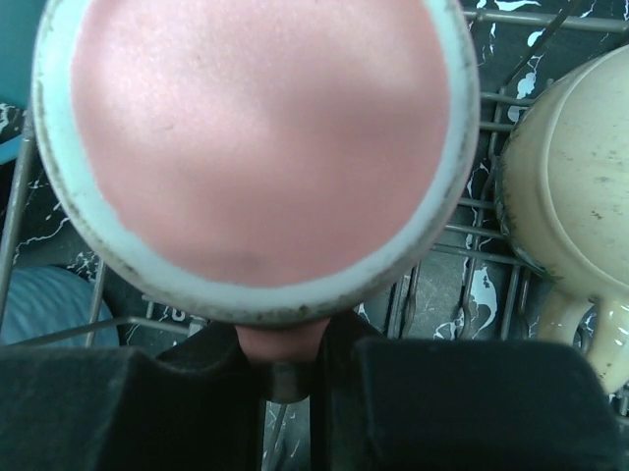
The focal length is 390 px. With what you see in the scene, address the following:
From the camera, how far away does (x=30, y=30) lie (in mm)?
156

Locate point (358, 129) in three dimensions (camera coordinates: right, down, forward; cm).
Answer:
(0.7, -1.9, 6.5)

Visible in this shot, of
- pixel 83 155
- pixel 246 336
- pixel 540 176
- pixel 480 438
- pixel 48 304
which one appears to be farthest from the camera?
pixel 48 304

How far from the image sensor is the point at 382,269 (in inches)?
2.59

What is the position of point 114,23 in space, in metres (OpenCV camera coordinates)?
(-0.033, -0.035, 0.062)

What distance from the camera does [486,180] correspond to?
21.1cm

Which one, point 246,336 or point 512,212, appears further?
point 512,212

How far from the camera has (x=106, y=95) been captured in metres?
0.06

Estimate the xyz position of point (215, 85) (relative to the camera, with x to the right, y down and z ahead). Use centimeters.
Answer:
(-1.6, -2.5, 6.3)

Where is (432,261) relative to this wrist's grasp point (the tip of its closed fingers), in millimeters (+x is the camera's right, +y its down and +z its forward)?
(73, -4, 65)

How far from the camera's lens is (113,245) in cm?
6.2

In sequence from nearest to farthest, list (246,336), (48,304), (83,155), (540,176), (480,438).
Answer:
(480,438)
(83,155)
(246,336)
(540,176)
(48,304)

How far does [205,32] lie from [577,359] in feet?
0.22

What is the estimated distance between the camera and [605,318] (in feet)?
0.45

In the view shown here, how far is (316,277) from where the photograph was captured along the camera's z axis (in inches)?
2.51

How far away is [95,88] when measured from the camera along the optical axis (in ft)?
0.20

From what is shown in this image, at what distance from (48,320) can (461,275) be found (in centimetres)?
21.4

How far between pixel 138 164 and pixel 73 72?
18mm

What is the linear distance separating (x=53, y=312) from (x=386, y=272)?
196 mm

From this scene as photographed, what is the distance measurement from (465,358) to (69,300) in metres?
0.23

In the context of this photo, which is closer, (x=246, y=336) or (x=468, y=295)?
(x=246, y=336)

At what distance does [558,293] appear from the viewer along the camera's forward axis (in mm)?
170

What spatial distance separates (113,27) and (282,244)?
4.5 cm

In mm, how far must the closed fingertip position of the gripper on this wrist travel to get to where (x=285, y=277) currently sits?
87

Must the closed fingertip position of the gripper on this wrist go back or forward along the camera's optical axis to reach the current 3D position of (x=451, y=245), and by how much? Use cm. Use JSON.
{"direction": "forward", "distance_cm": 6.4}

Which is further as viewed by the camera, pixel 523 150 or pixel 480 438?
pixel 523 150

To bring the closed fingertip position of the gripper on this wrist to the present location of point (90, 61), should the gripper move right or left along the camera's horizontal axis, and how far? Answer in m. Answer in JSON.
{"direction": "left", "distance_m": 0.028}
